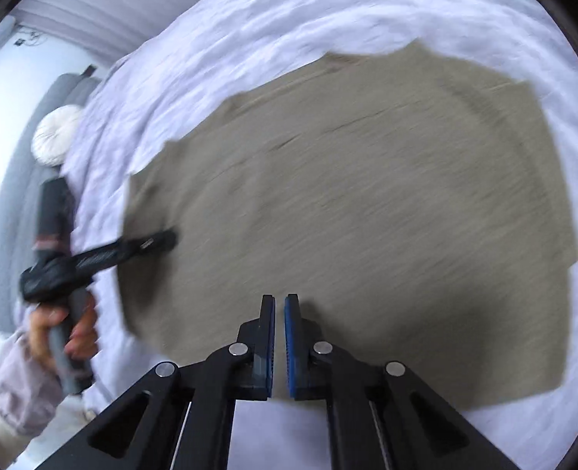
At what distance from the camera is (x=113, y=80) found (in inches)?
30.01

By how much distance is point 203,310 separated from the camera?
18.4 cm

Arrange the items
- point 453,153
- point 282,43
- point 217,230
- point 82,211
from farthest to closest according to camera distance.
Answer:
point 82,211 > point 282,43 > point 217,230 > point 453,153

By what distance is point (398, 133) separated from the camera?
151 mm

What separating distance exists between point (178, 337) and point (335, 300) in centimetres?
15.1

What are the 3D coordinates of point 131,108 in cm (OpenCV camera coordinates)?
(-46.0, -38.1, 51.2)

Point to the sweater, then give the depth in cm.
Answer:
(360,211), 15.2 cm

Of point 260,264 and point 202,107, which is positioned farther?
point 202,107

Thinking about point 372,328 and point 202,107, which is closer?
point 372,328

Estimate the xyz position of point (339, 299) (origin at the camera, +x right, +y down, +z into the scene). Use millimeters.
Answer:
(32, 40, 143)

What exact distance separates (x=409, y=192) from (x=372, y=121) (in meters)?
0.07

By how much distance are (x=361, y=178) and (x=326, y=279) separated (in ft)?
0.24

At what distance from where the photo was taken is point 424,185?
0.443 feet

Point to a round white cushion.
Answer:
(54,136)

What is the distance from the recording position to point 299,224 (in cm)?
16.8

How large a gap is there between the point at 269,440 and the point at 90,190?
689 mm

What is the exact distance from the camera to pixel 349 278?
0.14 meters

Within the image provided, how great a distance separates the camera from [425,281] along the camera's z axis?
122 millimetres

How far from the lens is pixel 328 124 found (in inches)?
7.03

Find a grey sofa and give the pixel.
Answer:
(22, 211)
